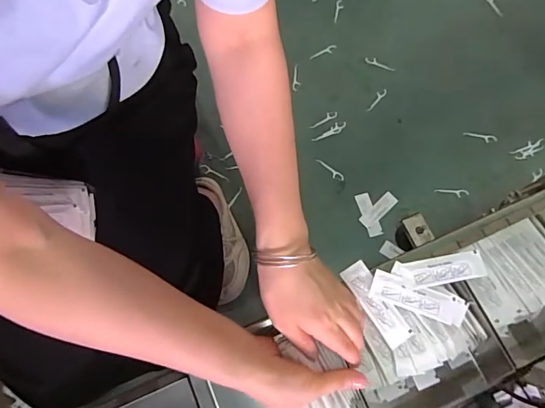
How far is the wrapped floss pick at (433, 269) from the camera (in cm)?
44.8
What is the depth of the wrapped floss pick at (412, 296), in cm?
44.1
